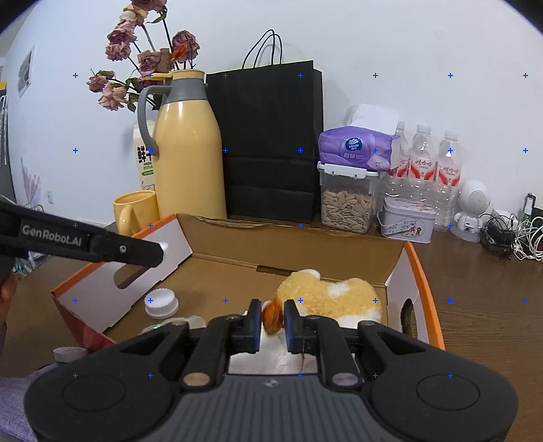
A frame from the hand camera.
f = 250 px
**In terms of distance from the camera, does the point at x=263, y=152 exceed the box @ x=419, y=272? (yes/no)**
Yes.

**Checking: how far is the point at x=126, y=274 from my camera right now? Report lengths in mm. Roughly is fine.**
267 mm.

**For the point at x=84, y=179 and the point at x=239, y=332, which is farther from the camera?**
The point at x=84, y=179.

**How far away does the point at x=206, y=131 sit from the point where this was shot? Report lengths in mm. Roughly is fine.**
401 mm.

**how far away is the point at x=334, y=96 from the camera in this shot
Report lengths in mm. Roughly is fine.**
482 mm.

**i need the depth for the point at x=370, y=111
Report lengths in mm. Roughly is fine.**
422 mm.

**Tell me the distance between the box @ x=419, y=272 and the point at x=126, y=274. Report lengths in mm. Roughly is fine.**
320 mm.

